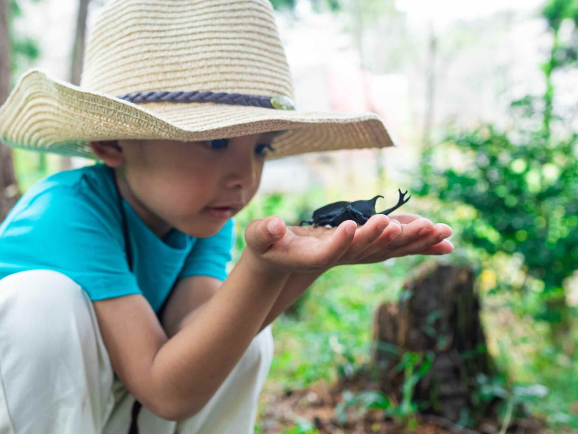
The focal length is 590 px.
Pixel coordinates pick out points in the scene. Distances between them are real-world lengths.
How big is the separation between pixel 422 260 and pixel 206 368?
148 cm

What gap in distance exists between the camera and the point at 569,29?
4339 millimetres

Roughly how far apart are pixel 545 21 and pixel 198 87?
401 cm

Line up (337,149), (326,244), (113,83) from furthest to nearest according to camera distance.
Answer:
1. (337,149)
2. (113,83)
3. (326,244)

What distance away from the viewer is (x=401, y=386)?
225 cm

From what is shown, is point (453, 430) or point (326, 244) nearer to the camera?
point (326, 244)

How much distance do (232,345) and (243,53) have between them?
23.7 inches

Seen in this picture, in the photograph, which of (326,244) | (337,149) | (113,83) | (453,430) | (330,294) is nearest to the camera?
(326,244)

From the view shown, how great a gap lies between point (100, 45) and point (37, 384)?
2.37ft

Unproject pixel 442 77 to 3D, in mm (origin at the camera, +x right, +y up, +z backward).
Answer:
(3254, 3003, -13122)

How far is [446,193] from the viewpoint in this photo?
311 cm

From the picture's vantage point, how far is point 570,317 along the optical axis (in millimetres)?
3682

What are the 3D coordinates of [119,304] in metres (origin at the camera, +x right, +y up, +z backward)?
(-0.32, -0.16, -1.07)

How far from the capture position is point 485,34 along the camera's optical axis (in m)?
15.1

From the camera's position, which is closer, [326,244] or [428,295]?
[326,244]

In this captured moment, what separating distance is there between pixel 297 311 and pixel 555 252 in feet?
4.79

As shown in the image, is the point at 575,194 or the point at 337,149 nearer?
the point at 337,149

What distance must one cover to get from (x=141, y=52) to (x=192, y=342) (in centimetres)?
60

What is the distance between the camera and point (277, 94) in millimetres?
1278

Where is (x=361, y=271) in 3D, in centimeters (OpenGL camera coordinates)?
(56, -43, -476)

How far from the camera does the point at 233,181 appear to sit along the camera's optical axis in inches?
46.3

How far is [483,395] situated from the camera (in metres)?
2.24

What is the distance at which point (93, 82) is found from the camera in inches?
48.3
